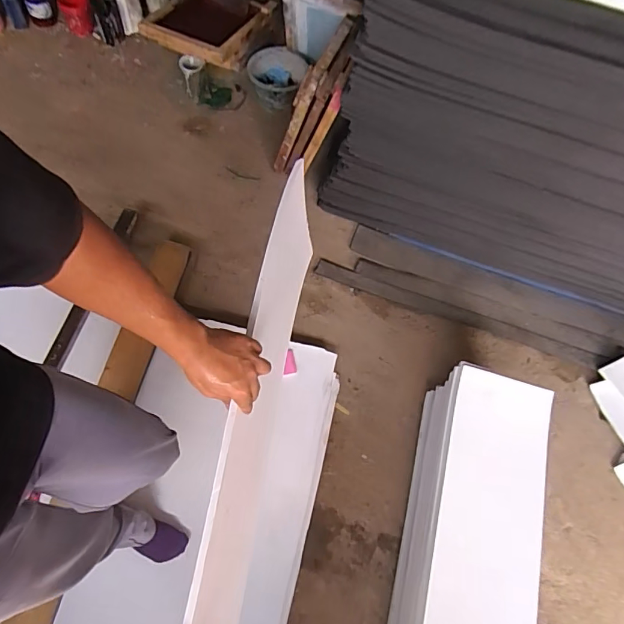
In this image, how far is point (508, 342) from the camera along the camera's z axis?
1.63m

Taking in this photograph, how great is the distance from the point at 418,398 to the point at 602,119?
91.1 cm

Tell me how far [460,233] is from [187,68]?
1234 mm

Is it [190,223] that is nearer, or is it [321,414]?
[321,414]

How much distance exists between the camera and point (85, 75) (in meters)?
1.89

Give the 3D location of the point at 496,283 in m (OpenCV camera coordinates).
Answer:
(0.670, -0.093, 1.710)

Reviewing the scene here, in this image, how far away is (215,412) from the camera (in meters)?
1.50

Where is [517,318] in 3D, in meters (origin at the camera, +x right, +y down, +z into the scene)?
(0.730, 0.033, 1.661)

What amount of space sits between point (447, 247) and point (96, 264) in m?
1.46

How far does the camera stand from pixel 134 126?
1878 millimetres

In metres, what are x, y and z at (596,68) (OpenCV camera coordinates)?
(0.636, -0.537, 1.123)

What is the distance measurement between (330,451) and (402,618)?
0.51m

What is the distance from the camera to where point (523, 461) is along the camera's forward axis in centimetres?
125.3

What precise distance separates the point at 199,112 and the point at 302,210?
1309mm

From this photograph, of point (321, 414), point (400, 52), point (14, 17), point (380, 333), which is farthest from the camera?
point (14, 17)

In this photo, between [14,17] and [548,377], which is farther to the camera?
[14,17]

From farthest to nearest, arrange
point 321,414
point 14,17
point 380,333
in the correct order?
1. point 14,17
2. point 380,333
3. point 321,414

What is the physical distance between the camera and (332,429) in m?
1.48

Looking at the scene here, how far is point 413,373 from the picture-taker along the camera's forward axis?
157.3 cm

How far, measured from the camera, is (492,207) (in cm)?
152.2

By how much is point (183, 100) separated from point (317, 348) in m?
1.18

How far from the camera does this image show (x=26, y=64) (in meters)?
1.86

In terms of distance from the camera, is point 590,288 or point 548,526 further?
point 590,288
